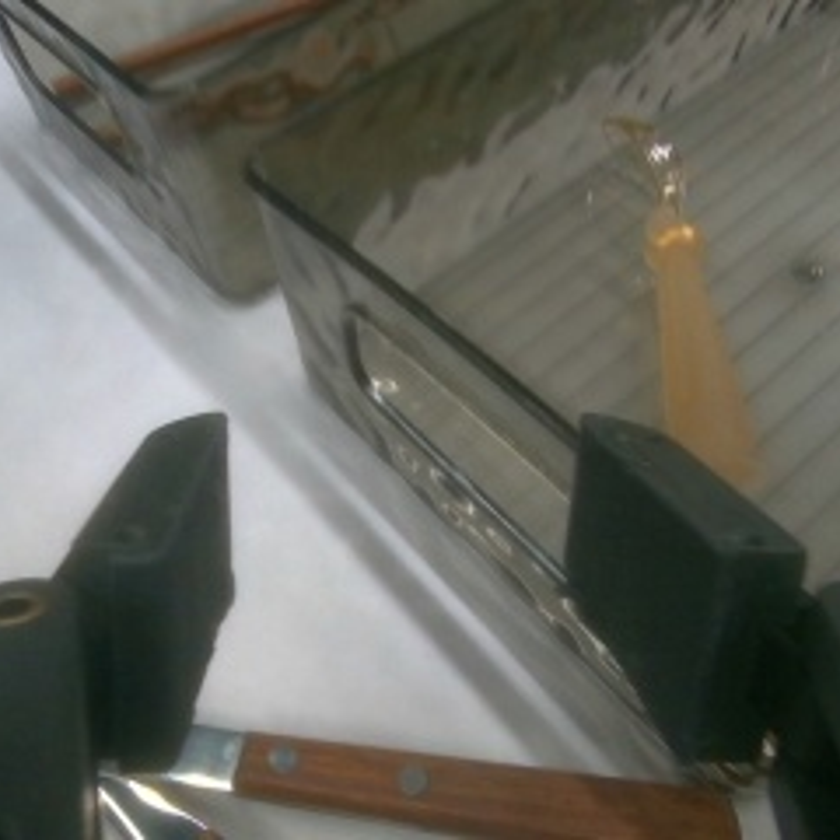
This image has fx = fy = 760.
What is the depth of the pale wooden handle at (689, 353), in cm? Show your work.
True size ≈ 1.8 cm
Opposite edges: (663, 361), (727, 343)
Size in pixels = √((727 - 663)² + (361 - 343)²) = 66 px
Depth = focal length · true size / size in pixels = 760 · 1.8 / 66 = 20.7 cm
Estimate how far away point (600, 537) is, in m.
0.092
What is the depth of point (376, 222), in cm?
20.1
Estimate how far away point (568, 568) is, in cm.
10.1
